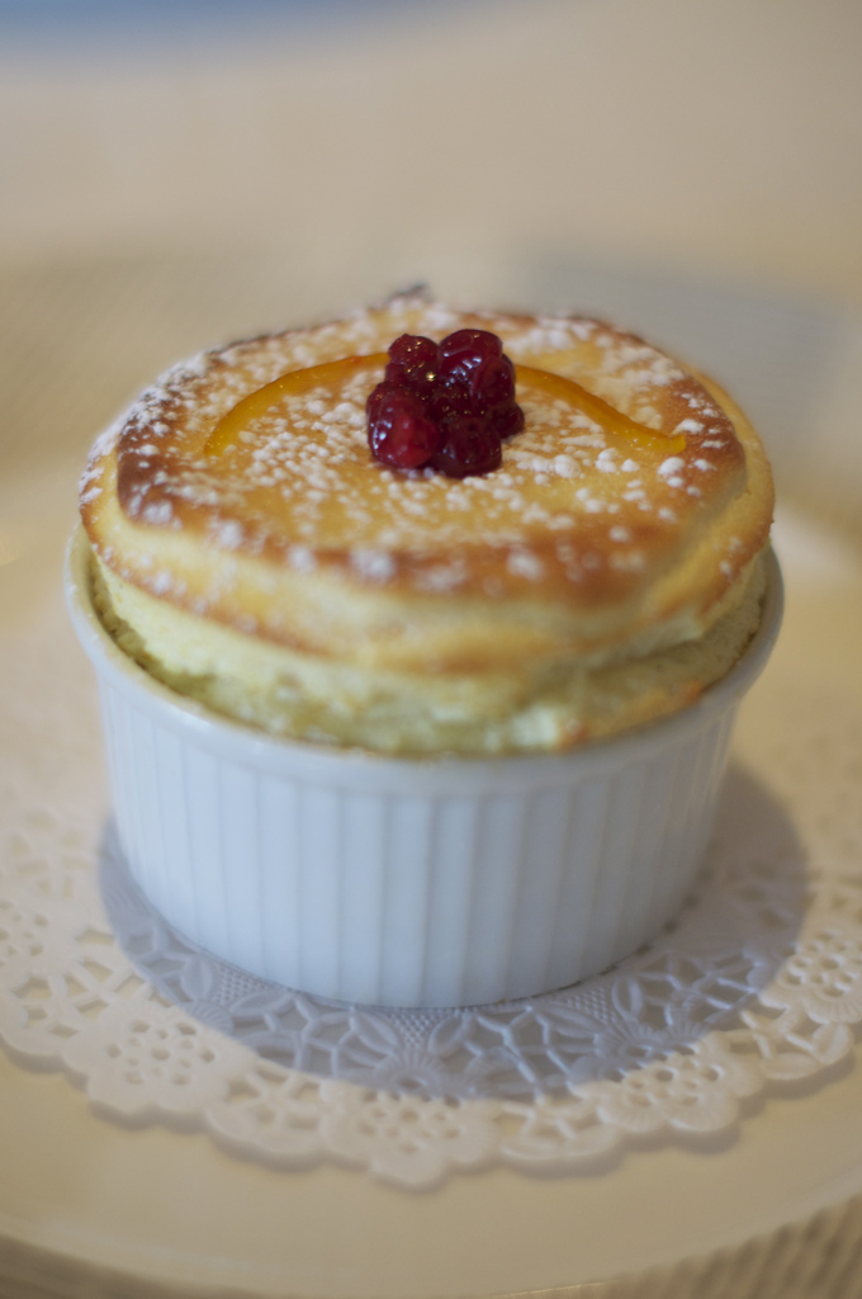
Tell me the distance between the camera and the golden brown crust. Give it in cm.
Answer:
22.2
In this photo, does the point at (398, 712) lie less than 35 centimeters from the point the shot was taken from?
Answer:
yes
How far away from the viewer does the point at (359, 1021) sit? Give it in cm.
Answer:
23.5
